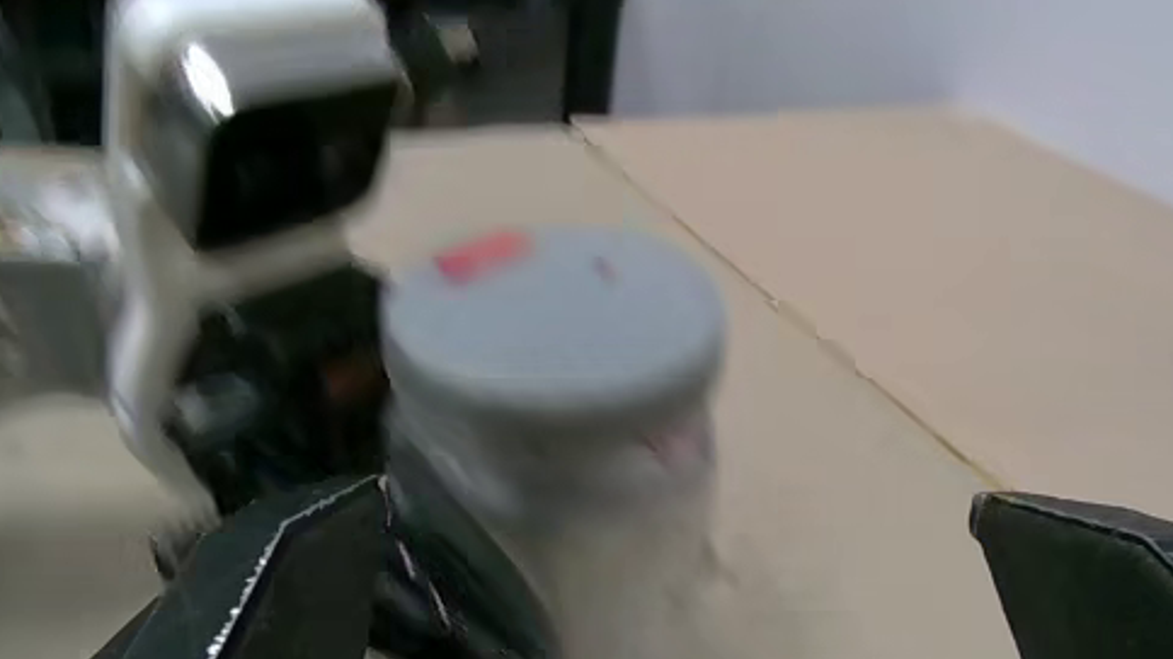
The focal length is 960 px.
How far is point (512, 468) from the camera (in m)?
0.148
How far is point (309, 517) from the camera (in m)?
0.081
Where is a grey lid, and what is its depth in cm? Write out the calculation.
Pixel: (578, 330)
Opposite edges: (384, 330), (723, 330)
Span in pixels = 723 - 384 = 339 px
Actual span: about 5.4 cm
Distance from the camera = focal length * actual span / span in pixels = 960 * 5.4 / 339 = 15.3 cm
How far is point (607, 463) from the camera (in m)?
0.147
